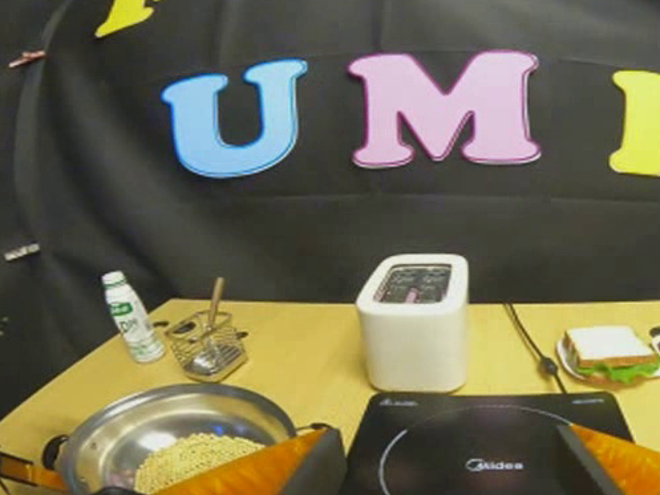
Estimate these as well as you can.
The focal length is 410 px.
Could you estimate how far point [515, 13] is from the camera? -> 562mm, roughly.
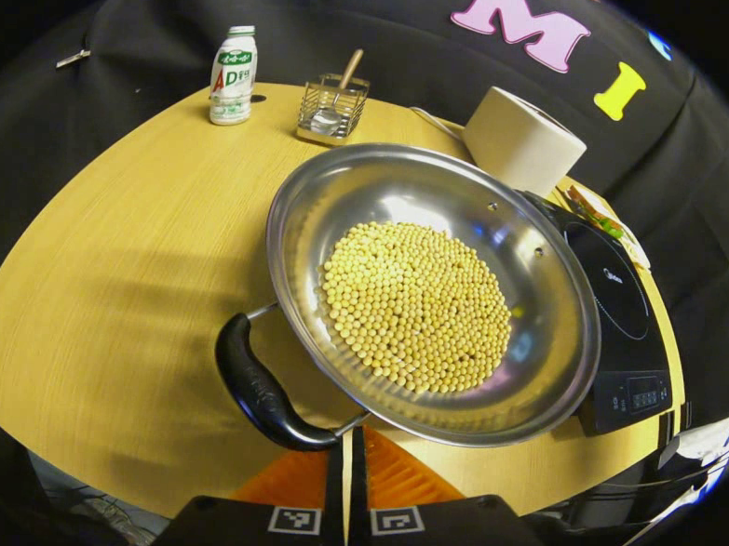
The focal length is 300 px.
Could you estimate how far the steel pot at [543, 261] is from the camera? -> 261mm, roughly.
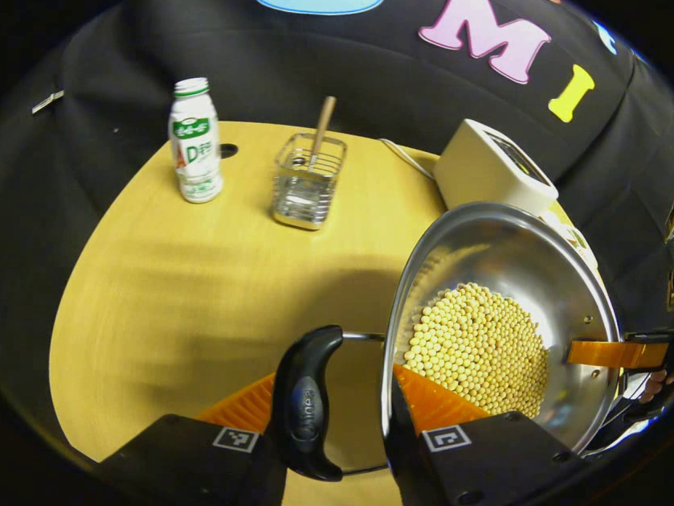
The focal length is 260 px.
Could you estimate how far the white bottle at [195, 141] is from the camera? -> 246mm, roughly.
